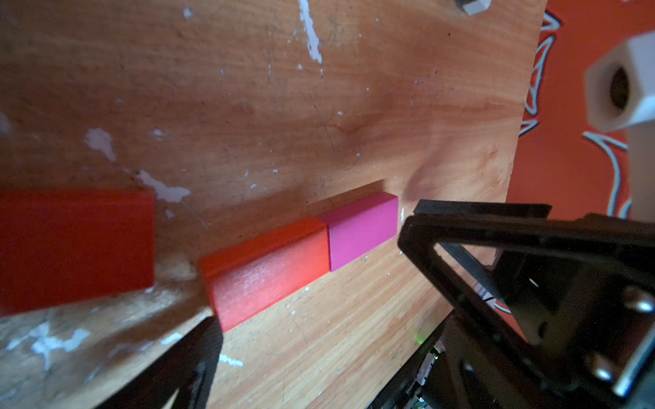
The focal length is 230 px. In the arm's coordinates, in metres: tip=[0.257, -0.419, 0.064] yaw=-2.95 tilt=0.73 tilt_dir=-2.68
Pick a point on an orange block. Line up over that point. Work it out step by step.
Orange block: pixel (253, 273)
Spot straight below the gripper: (295, 293)
Gap right in the image ≈ -0.020 m
Gap up in the image ≈ 0.019 m
Image right, in the arm's axes = (cos(yaw), sin(yaw)) = (cos(-2.95), sin(-2.95)) = (-0.982, -0.190)
Image up, in the arm's axes = (-sin(yaw), cos(yaw)) = (0.190, -0.982)
Move = gap right × image right + gap up × image up = -0.020 × (-0.982, -0.190) + 0.019 × (0.190, -0.982) = (0.023, -0.015) m
Goal = tip + move = (0.257, -0.419) + (0.023, -0.015) = (0.280, -0.434) m
Distance to move = √(0.023² + (-0.015)²) = 0.027 m
Lined up to begin with (within 0.02 m)? 0.027 ≥ 0.02, so no
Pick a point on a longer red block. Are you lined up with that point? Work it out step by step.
Longer red block: pixel (76, 239)
Spot straight below the gripper: (295, 293)
Gap right in the image ≈ -0.065 m
Gap up in the image ≈ 0.048 m
Image right, in the arm's axes = (cos(yaw), sin(yaw)) = (cos(-2.95), sin(-2.95)) = (-0.982, -0.190)
Image up, in the arm's axes = (-sin(yaw), cos(yaw)) = (0.190, -0.982)
Move = gap right × image right + gap up × image up = -0.065 × (-0.982, -0.190) + 0.048 × (0.190, -0.982) = (0.073, -0.035) m
Goal = tip + move = (0.257, -0.419) + (0.073, -0.035) = (0.330, -0.454) m
Distance to move = √(0.073² + (-0.035)²) = 0.081 m
Lined up (within 0.02 m)? 0.081 ≥ 0.02, so no
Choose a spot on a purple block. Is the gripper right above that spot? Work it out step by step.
Purple block: pixel (362, 223)
Spot straight below the gripper: (295, 293)
Gap right in the image ≈ 0.047 m
Gap up in the image ≈ 0.023 m
Image right, in the arm's axes = (cos(yaw), sin(yaw)) = (cos(-2.95), sin(-2.95)) = (-0.982, -0.190)
Image up, in the arm's axes = (-sin(yaw), cos(yaw)) = (0.190, -0.982)
Move = gap right × image right + gap up × image up = 0.047 × (-0.982, -0.190) + 0.023 × (0.190, -0.982) = (-0.042, -0.032) m
Goal = tip + move = (0.257, -0.419) + (-0.042, -0.032) = (0.215, -0.451) m
Distance to move = √((-0.042)² + (-0.032)²) = 0.053 m
Lined up (within 0.02 m)? 0.053 ≥ 0.02, so no
